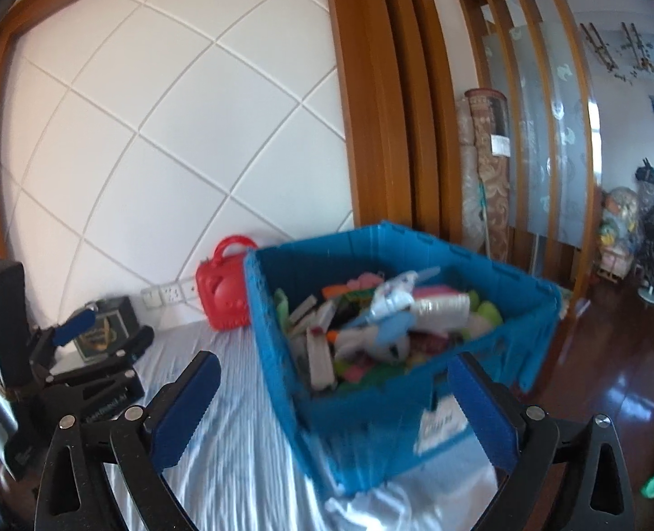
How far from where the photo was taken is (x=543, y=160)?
101.0 cm

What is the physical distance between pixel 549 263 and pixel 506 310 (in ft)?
3.577

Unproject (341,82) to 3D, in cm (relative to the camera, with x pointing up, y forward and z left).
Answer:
(63.9, 82.2, -4.7)

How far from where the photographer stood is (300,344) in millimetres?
436

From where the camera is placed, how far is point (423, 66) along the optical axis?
825 millimetres

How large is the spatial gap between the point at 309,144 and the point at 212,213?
16.46 inches

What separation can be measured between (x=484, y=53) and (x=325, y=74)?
104.3 centimetres

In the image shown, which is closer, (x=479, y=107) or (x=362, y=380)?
(x=362, y=380)

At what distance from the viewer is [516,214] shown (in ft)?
3.963

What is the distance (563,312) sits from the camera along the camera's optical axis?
3.244ft

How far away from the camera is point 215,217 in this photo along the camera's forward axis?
0.898 meters

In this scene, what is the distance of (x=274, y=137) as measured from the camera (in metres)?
0.887

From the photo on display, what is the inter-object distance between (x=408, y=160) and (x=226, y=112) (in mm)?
665

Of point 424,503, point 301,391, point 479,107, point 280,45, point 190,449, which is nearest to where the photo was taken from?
point 301,391

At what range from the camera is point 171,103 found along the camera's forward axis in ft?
2.341

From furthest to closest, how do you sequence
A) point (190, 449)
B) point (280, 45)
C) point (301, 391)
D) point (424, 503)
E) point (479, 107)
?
1. point (479, 107)
2. point (280, 45)
3. point (190, 449)
4. point (424, 503)
5. point (301, 391)

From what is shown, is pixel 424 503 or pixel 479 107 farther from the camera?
pixel 479 107

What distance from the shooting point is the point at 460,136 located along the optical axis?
1024 millimetres

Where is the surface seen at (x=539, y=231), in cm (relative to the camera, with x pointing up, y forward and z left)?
(18.9, 114.6, -111.5)

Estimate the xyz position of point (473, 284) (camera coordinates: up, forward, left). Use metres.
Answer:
(-0.034, 0.469, -0.274)

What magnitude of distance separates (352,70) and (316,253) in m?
0.653

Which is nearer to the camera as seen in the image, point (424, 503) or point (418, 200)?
point (424, 503)

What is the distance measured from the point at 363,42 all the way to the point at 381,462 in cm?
117.4
